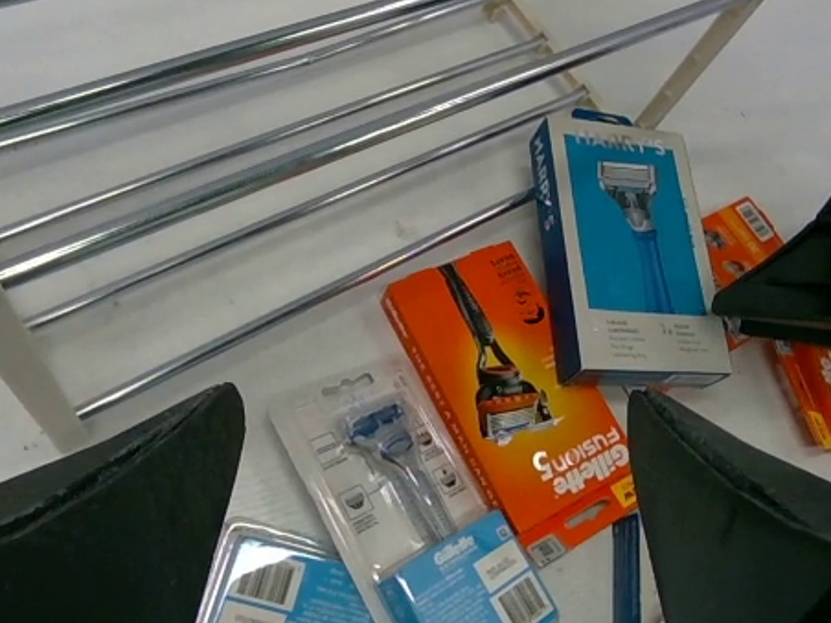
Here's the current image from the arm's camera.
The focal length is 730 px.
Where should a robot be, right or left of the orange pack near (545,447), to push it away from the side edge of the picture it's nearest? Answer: right
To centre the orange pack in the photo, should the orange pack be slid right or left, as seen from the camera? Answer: left
